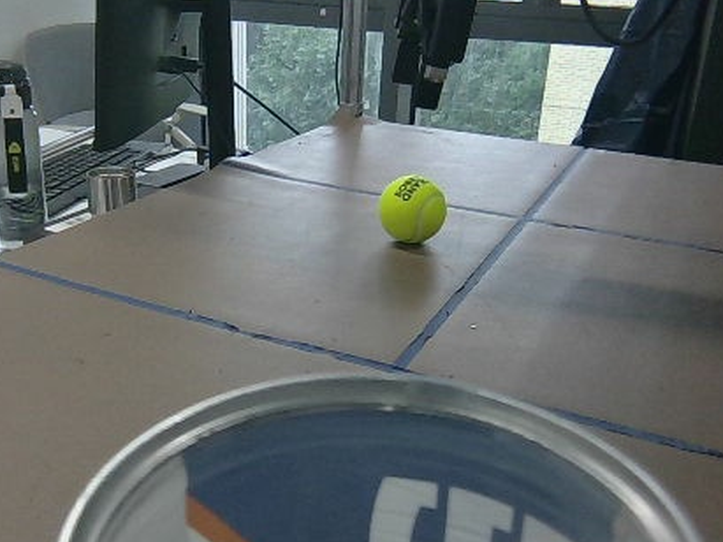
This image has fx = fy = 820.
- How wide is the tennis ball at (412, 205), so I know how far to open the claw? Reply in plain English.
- The real-world width of the tennis ball at (412, 205) is close to 6.6 centimetres.
